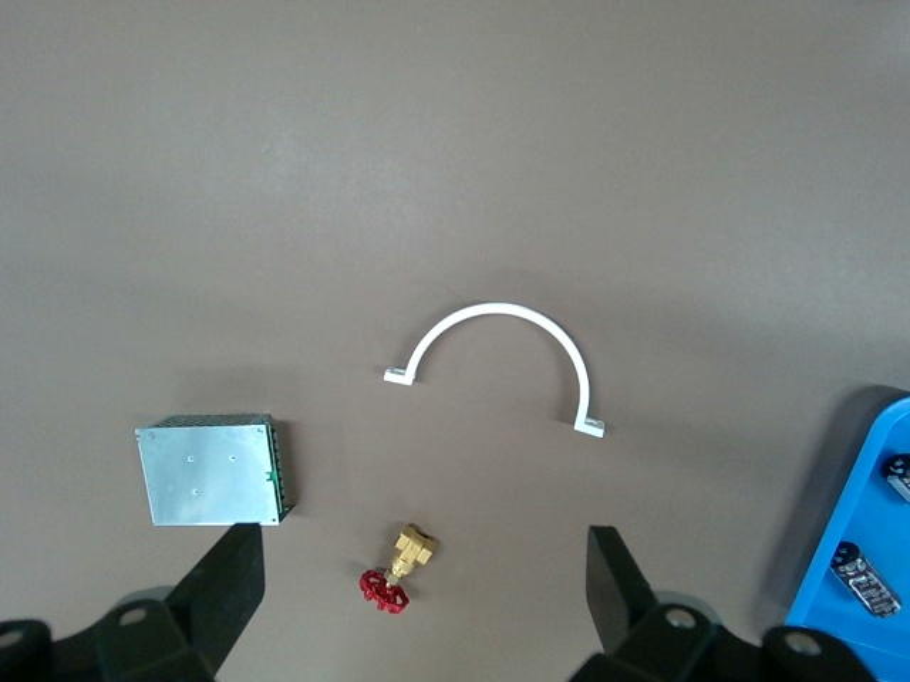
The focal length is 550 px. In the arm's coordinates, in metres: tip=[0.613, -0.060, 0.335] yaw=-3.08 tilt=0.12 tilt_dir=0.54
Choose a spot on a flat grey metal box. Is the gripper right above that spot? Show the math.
Flat grey metal box: at (213, 469)
Where the gripper would land: (487, 362)
Gap right in the image: about -0.253 m
Gap up in the image: about -0.095 m
Image right, in the arm's axes = (cos(yaw), sin(yaw)) = (cos(-3.08), sin(-3.08)) = (-0.998, -0.062)
Image up, in the arm's axes = (-sin(yaw), cos(yaw)) = (0.062, -0.998)
Move = gap right * image right + gap up * image up = -0.253 * (-0.998, -0.062) + (-0.095) * (0.062, -0.998) = (0.247, 0.110) m
New position = tip + move = (0.613, -0.060) + (0.247, 0.110) = (0.860, 0.050) m
Distance to move = sqrt(0.247^2 + 0.110^2) = 0.270 m
Lined up (within 0.02 m)? 0.270 >= 0.02, so no
